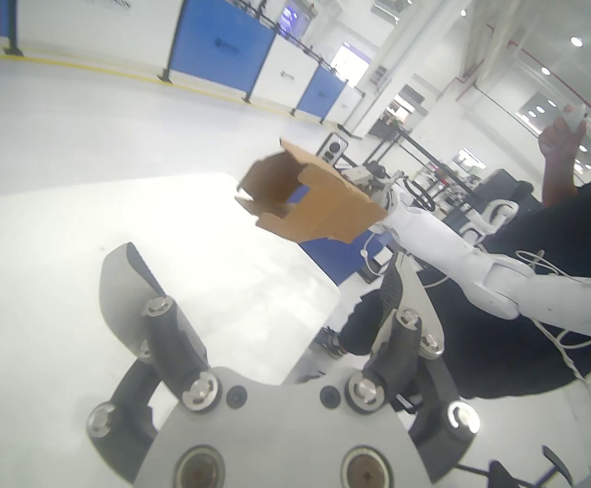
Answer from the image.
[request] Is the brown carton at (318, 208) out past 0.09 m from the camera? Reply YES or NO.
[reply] YES.
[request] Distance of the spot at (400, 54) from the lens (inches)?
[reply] 178.9
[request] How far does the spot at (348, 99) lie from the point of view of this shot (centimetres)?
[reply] 534.6
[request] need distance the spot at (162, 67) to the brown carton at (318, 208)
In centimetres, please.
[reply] 352.5
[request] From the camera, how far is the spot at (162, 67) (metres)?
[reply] 2.560
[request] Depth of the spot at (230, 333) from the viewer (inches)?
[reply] 17.1
